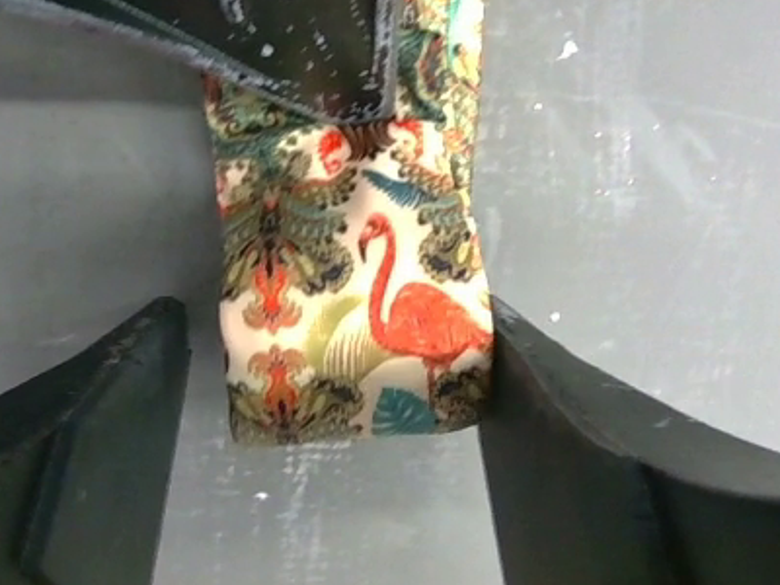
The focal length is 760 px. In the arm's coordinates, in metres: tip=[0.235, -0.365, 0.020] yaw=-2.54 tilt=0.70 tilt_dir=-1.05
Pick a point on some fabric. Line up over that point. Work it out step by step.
Fabric: pixel (355, 312)
Going straight down, the gripper lands at: (324, 315)
Offset right in the image ≈ 0.003 m
Offset up in the image ≈ 0.006 m
Image right, in the arm's axes = (cos(yaw), sin(yaw)) = (cos(-2.54), sin(-2.54)) = (-0.824, -0.566)
Image up, in the arm's axes = (-sin(yaw), cos(yaw)) = (0.566, -0.824)
Move = offset right * image right + offset up * image up = 0.003 * (-0.824, -0.566) + 0.006 * (0.566, -0.824) = (0.001, -0.007) m
New position = tip + move = (0.235, -0.365) + (0.001, -0.007) = (0.236, -0.372) m
Length of the move = sqrt(0.001^2 + (-0.007)^2) = 0.007 m
Already lined up (within 0.02 m)? 0.007 < 0.02, so yes
